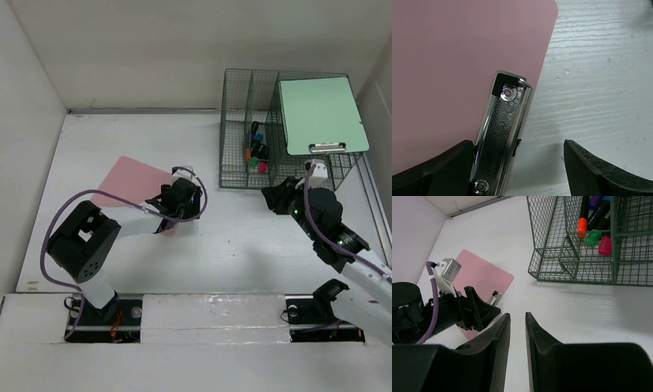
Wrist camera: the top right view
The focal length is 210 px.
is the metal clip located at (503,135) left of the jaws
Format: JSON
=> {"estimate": true}
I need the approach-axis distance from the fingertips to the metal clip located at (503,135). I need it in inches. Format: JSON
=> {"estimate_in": 0.3}
